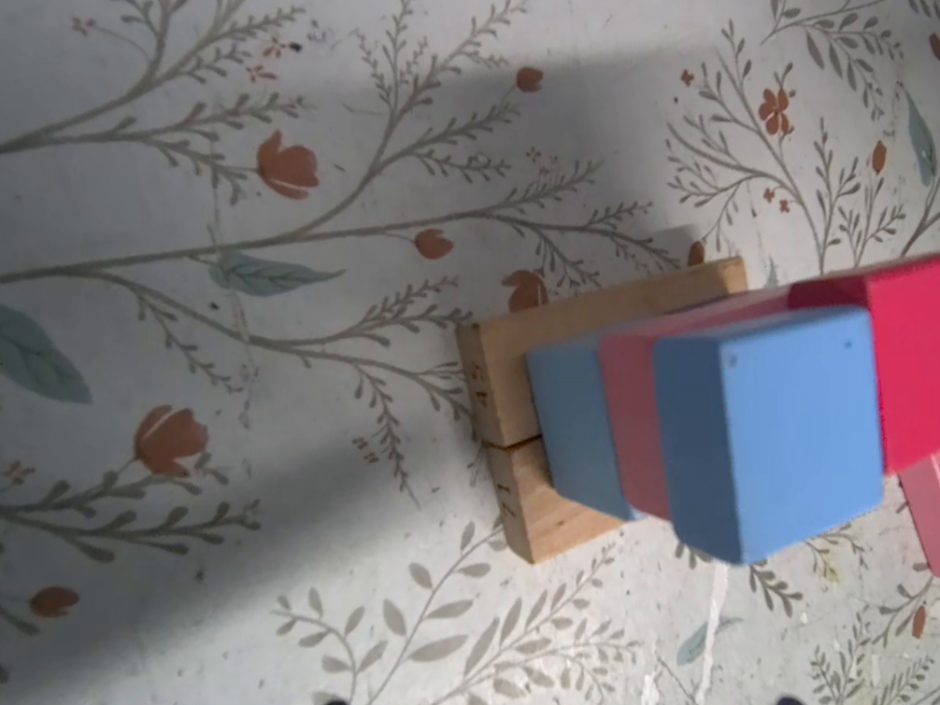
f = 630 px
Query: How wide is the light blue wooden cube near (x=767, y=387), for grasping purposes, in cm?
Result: 3.3 cm
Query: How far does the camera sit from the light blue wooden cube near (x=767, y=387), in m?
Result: 0.084 m
